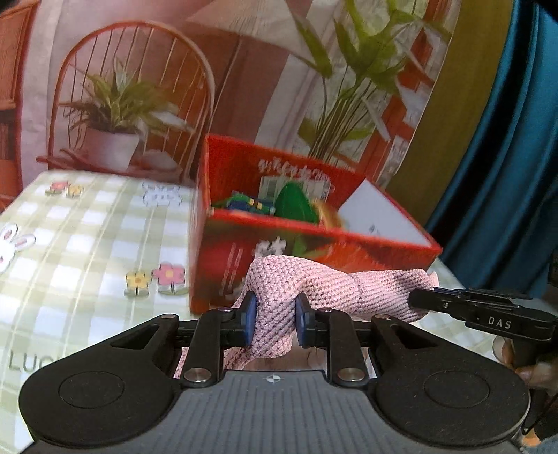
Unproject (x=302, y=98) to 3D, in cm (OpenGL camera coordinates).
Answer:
(6.4, 29.5, -51.0)

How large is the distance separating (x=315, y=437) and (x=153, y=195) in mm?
443

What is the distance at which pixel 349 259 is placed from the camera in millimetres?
252

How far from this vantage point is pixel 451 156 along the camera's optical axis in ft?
2.119

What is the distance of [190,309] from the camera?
0.827ft

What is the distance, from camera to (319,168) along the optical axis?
42.7cm

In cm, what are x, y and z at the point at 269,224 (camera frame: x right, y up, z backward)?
(-0.3, 0.8, -20.6)

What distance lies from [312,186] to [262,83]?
24.3 centimetres

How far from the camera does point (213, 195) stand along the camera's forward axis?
41.2cm

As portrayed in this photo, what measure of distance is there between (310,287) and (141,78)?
0.509 metres

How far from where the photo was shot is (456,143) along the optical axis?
0.617 metres

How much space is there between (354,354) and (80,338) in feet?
0.789

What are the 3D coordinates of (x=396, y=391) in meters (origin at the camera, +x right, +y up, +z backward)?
(0.029, -0.037, -0.048)

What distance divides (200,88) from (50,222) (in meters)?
0.367

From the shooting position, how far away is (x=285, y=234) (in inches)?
8.50

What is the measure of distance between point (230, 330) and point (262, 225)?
123 mm

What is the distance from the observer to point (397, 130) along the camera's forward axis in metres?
0.570

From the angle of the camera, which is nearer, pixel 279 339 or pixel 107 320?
pixel 279 339

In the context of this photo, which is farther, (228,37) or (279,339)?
(228,37)

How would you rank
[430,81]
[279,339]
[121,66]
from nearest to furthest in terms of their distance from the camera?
[279,339] → [121,66] → [430,81]

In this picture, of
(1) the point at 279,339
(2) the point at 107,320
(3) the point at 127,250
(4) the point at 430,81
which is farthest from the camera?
(4) the point at 430,81

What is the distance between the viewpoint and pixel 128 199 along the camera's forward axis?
377mm

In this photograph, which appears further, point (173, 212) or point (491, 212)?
point (491, 212)
